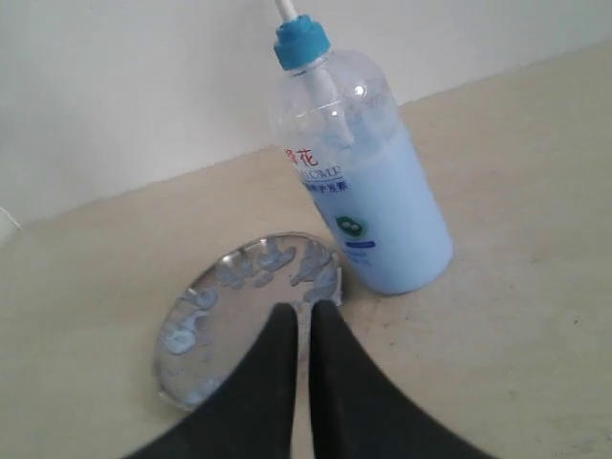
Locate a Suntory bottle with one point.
This photo doesn't show any Suntory bottle.
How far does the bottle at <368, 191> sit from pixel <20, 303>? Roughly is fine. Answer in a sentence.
They're about 660 mm apart.
